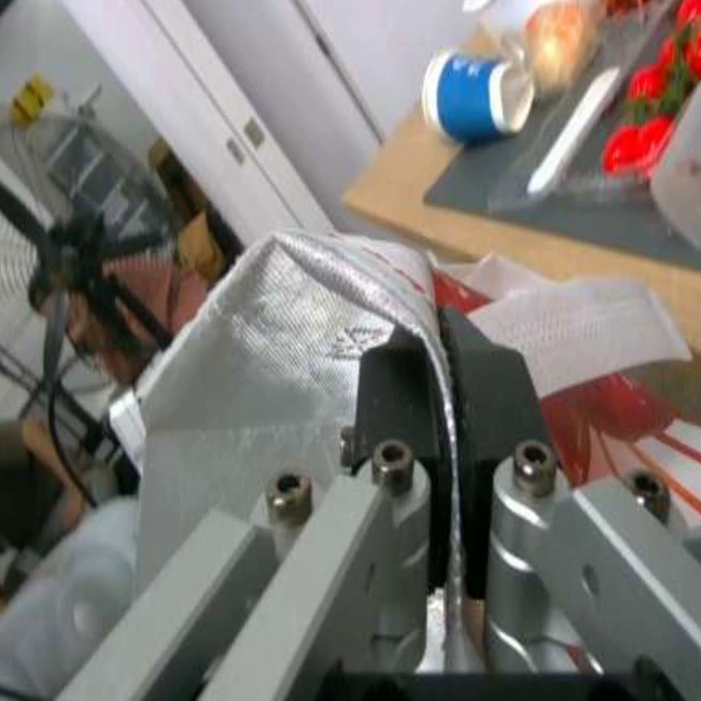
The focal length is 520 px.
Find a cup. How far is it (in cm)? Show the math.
Location: (478, 99)
Edges: (422, 92), (531, 105)
Size in pixels = √((531 - 422)² + (105 - 92)²) = 110 px
Real size ≈ 12.7 cm
Distance = focal length × real size / size in pixels = 520 × 12.7 / 110 = 60.0 cm
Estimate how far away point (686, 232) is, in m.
0.287
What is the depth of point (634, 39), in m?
0.481
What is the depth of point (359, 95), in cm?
133.0
